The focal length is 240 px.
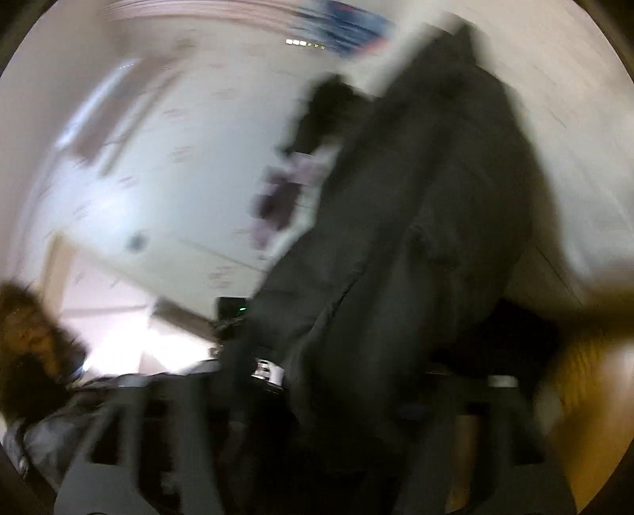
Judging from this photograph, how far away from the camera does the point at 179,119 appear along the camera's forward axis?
123.6 cm

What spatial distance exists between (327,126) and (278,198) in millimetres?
476

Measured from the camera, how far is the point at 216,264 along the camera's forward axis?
123.0 centimetres

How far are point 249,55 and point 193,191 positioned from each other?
1.124 m

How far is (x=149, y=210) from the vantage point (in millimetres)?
1158

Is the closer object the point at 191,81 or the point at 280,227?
the point at 280,227

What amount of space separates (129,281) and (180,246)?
39.5 centimetres

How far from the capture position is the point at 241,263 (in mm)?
1258

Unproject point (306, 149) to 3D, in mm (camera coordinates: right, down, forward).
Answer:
(-45, -546, 1163)

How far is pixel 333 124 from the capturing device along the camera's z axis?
41.83 inches

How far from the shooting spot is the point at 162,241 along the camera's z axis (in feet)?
3.840

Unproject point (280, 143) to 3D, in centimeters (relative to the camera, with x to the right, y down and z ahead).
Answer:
(-20.2, -66.2, 131.5)

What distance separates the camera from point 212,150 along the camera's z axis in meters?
1.261

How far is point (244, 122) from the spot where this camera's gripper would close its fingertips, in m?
1.516

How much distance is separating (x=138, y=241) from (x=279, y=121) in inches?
43.60

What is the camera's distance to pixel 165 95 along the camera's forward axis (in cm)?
121.7

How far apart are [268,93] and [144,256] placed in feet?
4.163

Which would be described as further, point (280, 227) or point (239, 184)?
point (239, 184)

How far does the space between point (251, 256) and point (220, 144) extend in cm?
70.4

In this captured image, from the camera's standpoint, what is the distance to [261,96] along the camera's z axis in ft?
4.321

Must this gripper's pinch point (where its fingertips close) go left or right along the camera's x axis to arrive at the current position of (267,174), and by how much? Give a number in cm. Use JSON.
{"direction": "left", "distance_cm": 26.8}

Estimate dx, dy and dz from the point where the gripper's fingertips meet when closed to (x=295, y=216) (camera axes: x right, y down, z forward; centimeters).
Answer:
(-7.5, -18.8, 79.6)

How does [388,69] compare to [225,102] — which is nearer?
[388,69]

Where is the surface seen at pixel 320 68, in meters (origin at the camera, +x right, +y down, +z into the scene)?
(0.038, -1.296, 1.318)
